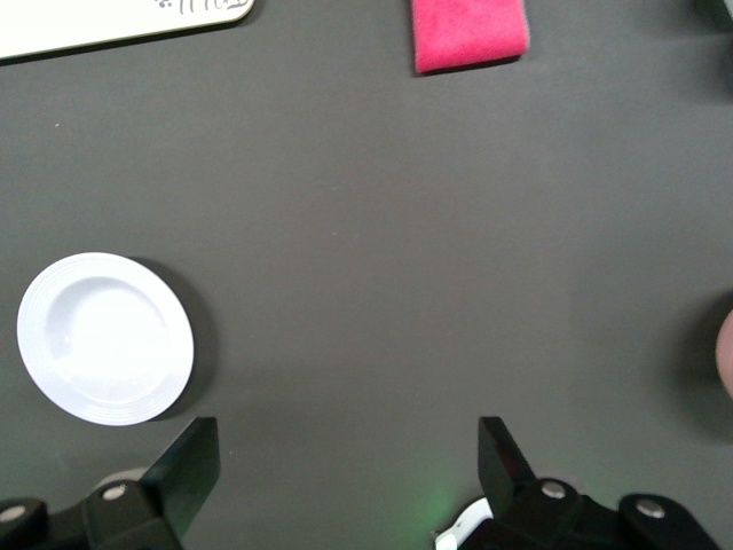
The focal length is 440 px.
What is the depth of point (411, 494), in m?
0.593
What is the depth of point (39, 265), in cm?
56.4
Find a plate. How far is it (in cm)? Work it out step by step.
Pixel: (105, 337)
Edges: (40, 273), (171, 405)
Size in pixels = sqrt((171 - 40)**2 + (405 - 273)**2) = 186 px
Actual size ~ 22.3 cm
Depth = focal length * actual size / size in pixels = 440 * 22.3 / 186 = 52.8 cm
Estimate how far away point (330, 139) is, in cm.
51.5
